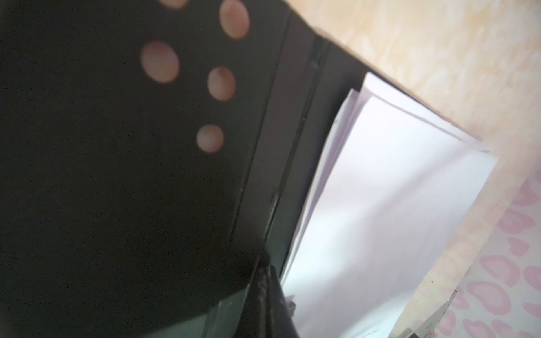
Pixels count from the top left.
Input: Is the files located at (380, 205) less than 190 mm from the gripper's fingertips? Answer yes or no.
Output: Yes.
